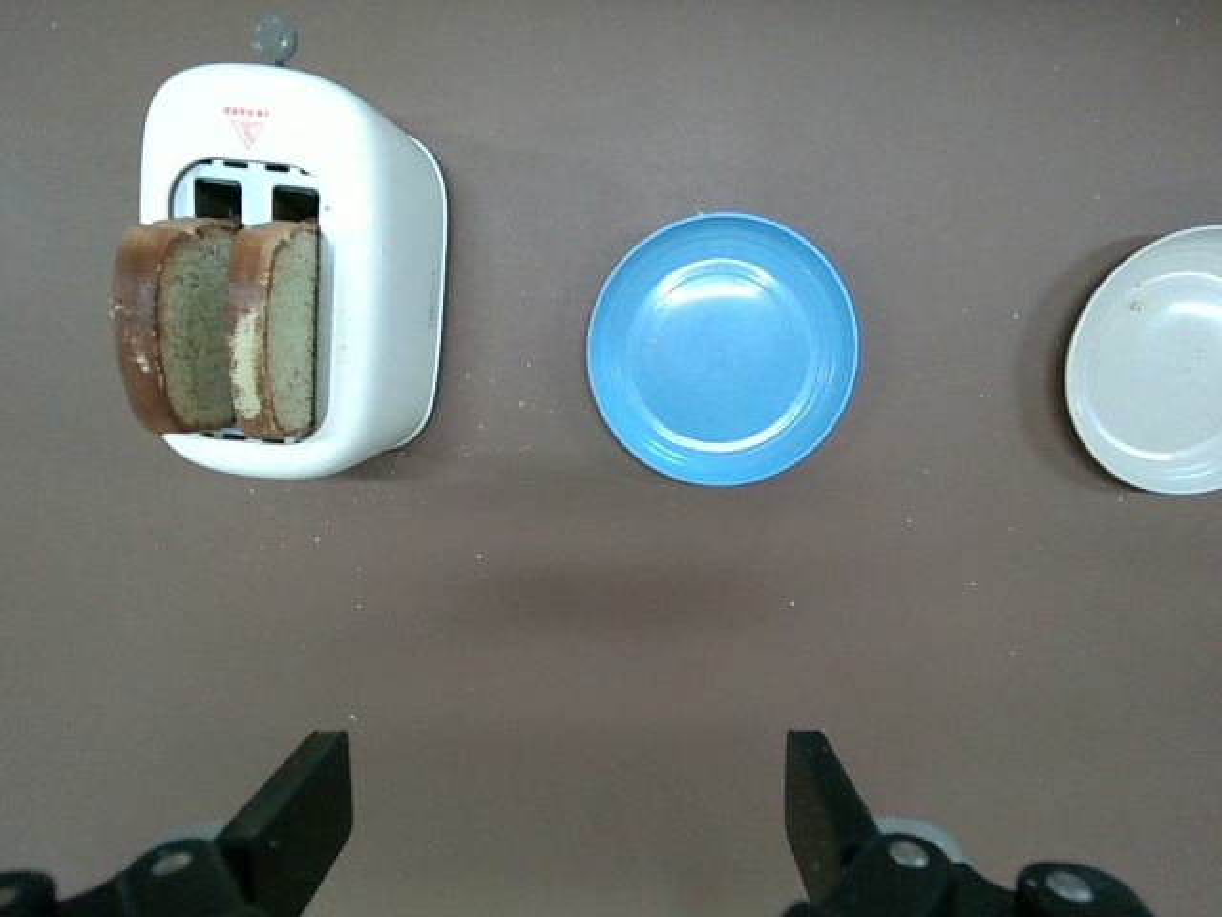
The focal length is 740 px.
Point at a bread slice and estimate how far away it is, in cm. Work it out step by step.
Pixel: (172, 262)
Opposite edges: (170, 433), (176, 219)
Span in the image = √((176 - 170)² + (433 - 219)²) = 214 px
Real span ≈ 10.2 cm
Depth = focal length · real span / span in the image = 740 · 10.2 / 214 = 35.3 cm
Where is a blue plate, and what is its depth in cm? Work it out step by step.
Pixel: (722, 325)
Opposite edges: (721, 214), (721, 484)
Span in the image = 484 - 214 = 270 px
Real span ≈ 19.5 cm
Depth = focal length · real span / span in the image = 740 · 19.5 / 270 = 53.4 cm
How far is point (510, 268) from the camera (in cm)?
55.2
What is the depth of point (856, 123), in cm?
53.1
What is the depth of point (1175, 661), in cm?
61.2
